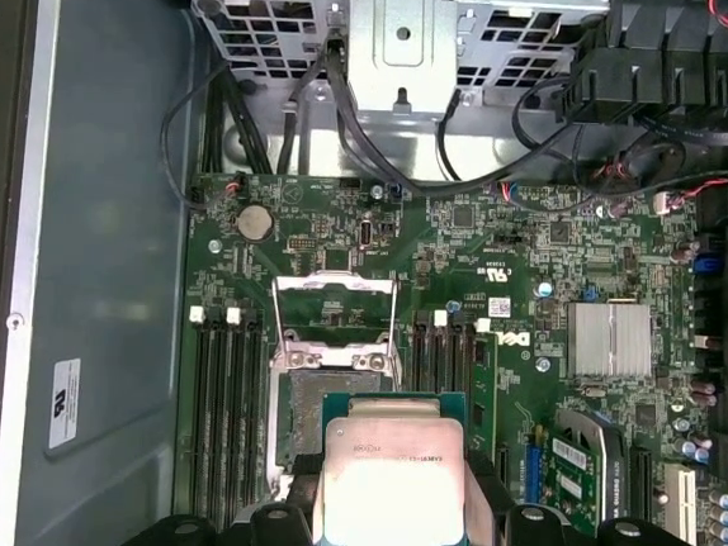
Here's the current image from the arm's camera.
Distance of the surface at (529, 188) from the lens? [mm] 302 millimetres
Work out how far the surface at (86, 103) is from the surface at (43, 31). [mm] 33 millimetres
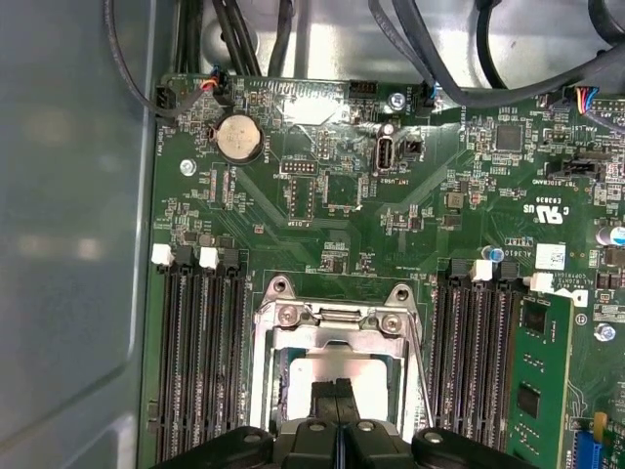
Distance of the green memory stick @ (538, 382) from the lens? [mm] 154 millimetres
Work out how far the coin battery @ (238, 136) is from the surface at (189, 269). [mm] 62 millimetres
